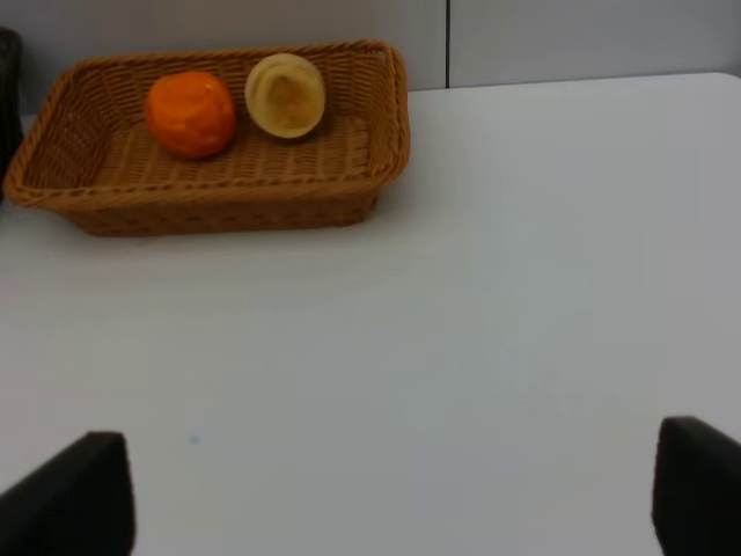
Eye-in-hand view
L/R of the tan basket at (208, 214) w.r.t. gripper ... Left.
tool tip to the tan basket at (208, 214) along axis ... 15.5 inches.
